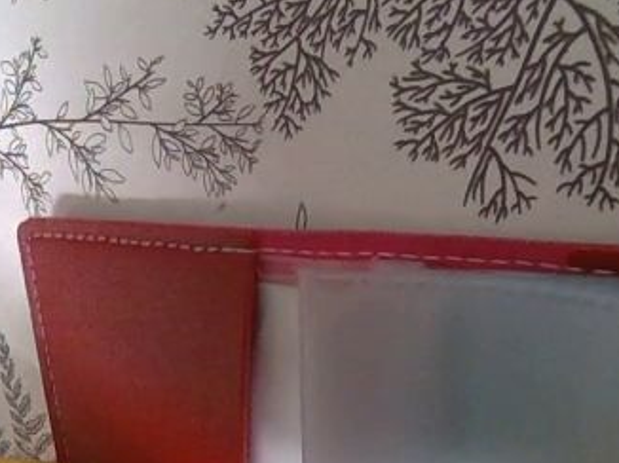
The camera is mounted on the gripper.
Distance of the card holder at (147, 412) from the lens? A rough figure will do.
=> 0.13 m
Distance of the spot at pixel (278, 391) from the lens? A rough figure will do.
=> 0.11 m
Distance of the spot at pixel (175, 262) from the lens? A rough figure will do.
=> 0.12 m
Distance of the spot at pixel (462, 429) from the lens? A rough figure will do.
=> 0.10 m
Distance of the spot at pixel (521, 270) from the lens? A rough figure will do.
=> 0.09 m
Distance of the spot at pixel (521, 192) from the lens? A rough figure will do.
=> 0.09 m
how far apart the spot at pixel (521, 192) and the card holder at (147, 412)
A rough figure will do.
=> 0.08 m
